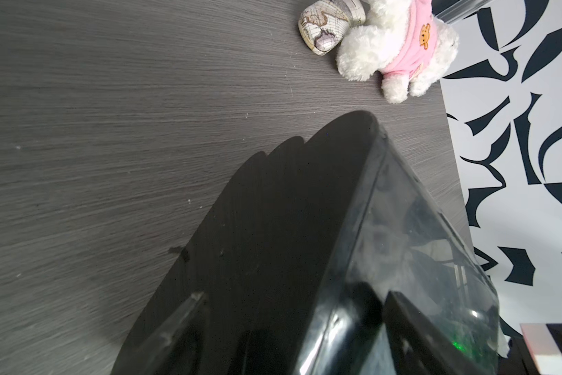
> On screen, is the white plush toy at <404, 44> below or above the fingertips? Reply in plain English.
In the picture, the white plush toy at <404, 44> is above the fingertips.
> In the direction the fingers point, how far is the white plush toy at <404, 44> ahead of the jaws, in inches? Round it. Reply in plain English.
The forward distance from the fingertips along the tool axis to the white plush toy at <404, 44> is 15 in.
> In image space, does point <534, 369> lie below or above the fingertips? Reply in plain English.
Point <534, 369> appears below the fingertips in the camera image.
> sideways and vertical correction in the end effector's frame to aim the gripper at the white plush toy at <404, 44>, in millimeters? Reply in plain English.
Aligning the claw with the white plush toy at <404, 44> in the gripper frame takes 193 mm to the right and 99 mm up.
